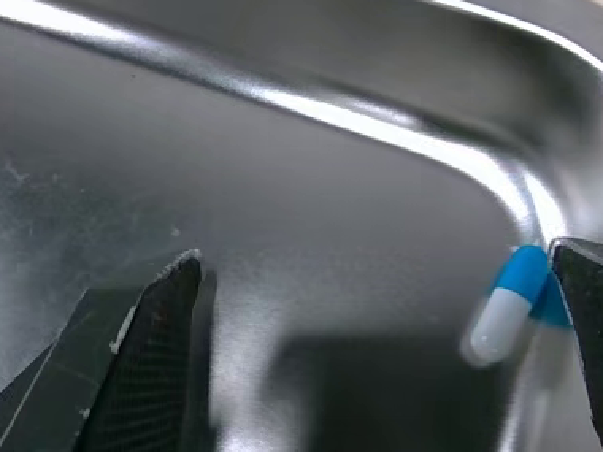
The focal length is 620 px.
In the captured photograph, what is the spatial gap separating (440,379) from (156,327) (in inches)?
1.99

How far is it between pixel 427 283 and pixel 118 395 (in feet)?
0.202

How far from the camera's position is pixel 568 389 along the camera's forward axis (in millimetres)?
94

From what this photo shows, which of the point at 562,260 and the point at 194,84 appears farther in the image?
the point at 194,84

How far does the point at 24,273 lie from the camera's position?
0.111m

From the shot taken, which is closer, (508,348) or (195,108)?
(508,348)

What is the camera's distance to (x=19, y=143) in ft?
0.396

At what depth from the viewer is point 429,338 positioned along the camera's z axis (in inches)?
4.19

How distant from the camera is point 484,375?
0.104 m

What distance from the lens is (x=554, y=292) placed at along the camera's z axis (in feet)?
0.342

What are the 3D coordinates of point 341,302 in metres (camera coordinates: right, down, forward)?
(0.007, 0.013, 0.109)

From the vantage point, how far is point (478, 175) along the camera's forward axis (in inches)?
4.52

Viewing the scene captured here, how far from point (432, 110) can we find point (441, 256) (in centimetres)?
2.8

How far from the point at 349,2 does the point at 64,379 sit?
8.1 centimetres

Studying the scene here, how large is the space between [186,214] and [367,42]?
0.046 m

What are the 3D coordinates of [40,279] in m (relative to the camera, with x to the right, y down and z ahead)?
(-0.046, 0.010, 0.111)

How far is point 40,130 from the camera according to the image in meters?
0.122

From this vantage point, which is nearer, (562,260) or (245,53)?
(562,260)

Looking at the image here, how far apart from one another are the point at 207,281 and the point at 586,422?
6.6cm

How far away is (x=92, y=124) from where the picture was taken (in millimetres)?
122

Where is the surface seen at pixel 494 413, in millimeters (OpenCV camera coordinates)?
(32, 31, 100)
